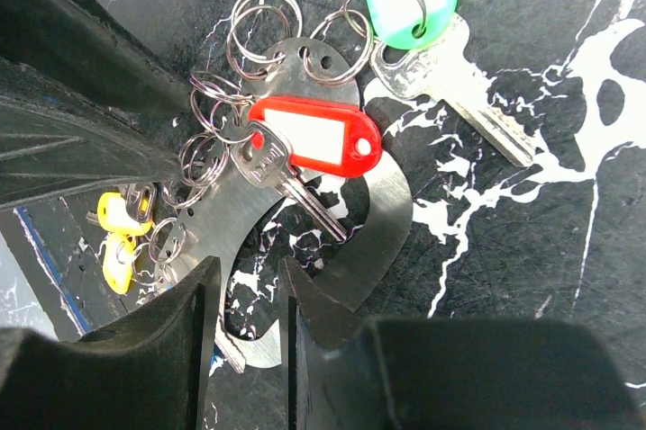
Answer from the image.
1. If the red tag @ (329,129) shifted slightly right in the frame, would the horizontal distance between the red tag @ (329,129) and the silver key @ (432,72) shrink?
yes
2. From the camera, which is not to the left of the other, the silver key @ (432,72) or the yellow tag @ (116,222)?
the silver key
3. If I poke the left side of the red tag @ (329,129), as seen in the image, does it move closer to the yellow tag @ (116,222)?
no
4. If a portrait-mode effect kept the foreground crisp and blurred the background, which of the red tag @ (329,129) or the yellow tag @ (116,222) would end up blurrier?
the yellow tag
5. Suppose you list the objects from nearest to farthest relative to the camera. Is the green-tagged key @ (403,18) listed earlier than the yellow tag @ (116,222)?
yes
